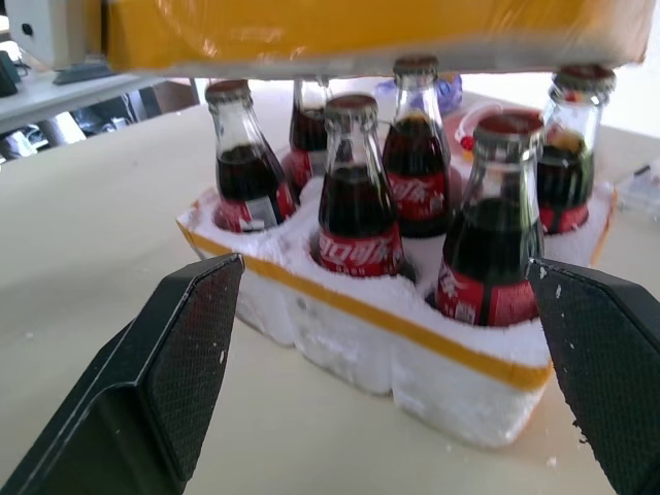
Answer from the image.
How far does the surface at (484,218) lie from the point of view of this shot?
183 mm.
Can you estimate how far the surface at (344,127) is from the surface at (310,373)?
184 mm.
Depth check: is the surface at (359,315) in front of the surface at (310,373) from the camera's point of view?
Yes.
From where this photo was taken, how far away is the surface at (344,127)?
200 mm.
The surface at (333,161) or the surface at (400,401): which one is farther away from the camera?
The surface at (400,401).
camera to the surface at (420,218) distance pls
273 mm.
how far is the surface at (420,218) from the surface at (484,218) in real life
91 mm.
